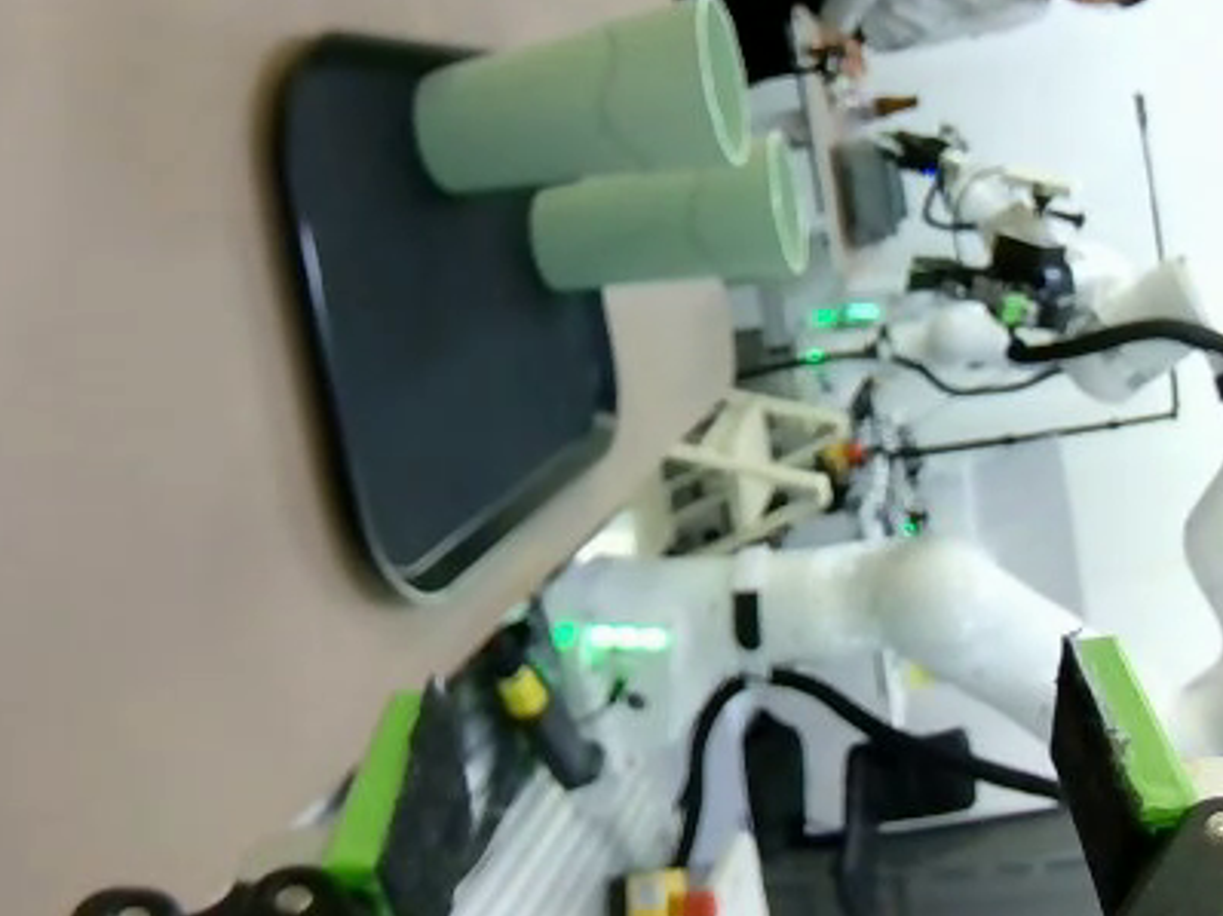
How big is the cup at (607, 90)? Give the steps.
Actual size ≈ 17.4 cm
Edge pixels: (416, 112), (741, 75)
Size in the image = √((741 - 416)² + (112 - 75)²) = 327 px
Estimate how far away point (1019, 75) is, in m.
3.119
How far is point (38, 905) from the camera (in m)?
0.266
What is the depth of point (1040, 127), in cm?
315.4
